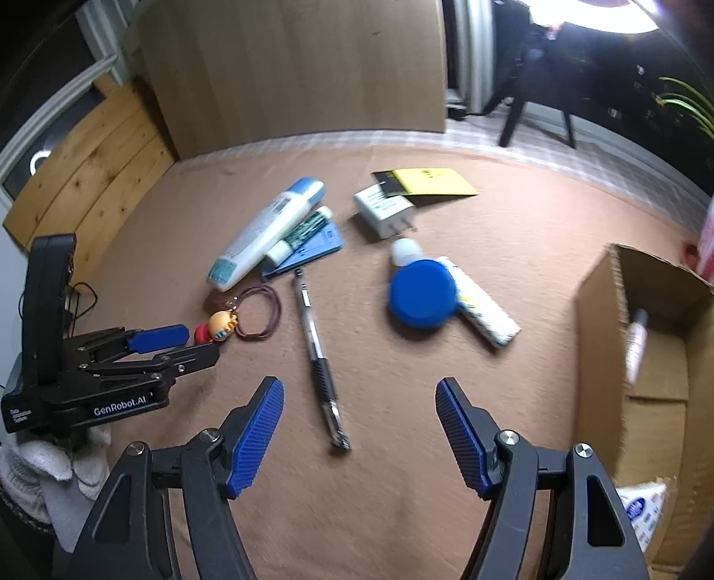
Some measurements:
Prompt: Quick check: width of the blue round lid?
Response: Around 4.7 centimetres across.

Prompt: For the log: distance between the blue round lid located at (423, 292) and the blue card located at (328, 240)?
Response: 10.4 centimetres

